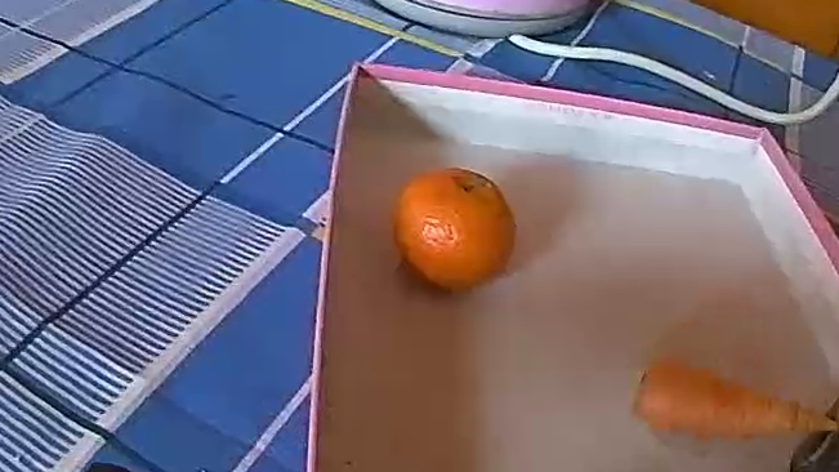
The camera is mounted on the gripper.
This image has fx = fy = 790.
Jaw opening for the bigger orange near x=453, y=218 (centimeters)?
Roughly 3.8 centimeters
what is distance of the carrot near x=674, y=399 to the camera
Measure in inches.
Roughly 9.1 inches
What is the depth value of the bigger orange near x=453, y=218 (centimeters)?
Roughly 24.4 centimeters
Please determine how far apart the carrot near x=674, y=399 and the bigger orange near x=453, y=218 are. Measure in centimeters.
Roughly 8.7 centimeters
